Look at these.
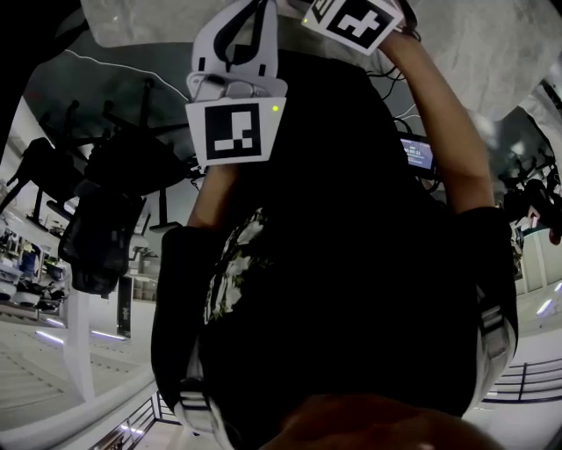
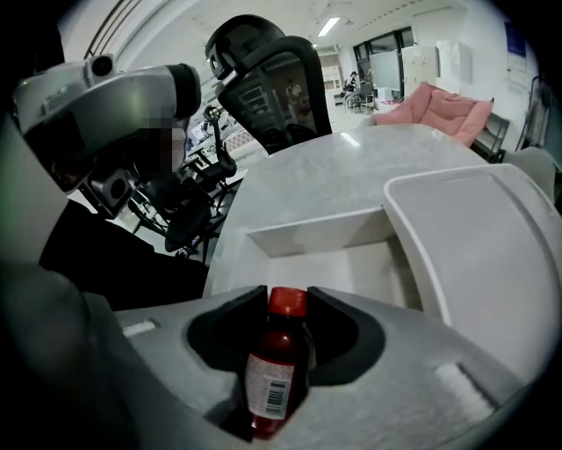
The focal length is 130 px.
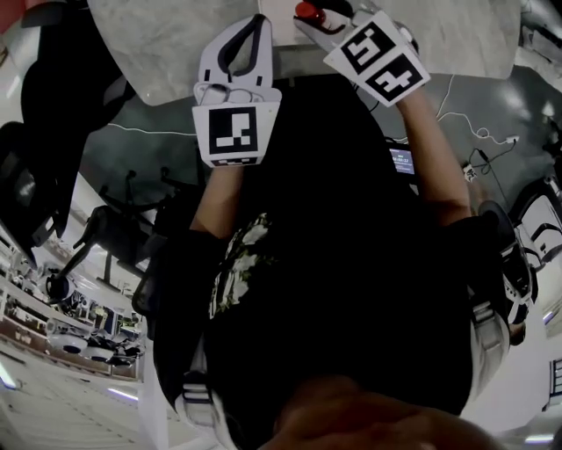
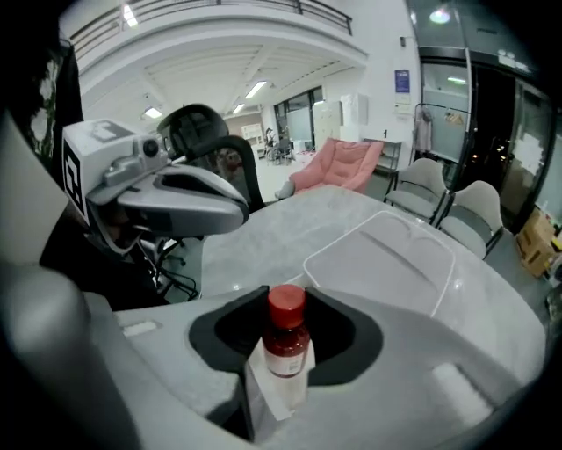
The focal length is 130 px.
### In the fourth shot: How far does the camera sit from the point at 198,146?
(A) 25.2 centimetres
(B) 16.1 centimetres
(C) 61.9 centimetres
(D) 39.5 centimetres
D

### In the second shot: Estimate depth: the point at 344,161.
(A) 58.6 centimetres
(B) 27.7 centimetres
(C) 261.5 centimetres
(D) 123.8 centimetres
B

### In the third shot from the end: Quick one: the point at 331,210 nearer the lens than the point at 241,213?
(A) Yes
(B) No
A

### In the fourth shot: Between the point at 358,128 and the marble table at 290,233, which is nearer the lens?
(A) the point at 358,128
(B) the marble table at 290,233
B

